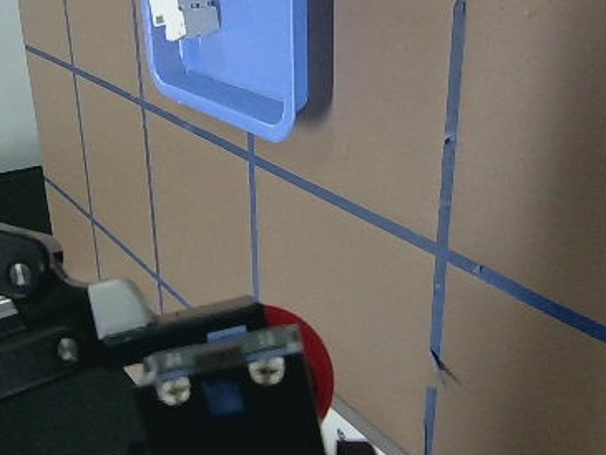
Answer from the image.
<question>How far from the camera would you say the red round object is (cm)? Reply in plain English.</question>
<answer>15.9 centimetres.</answer>
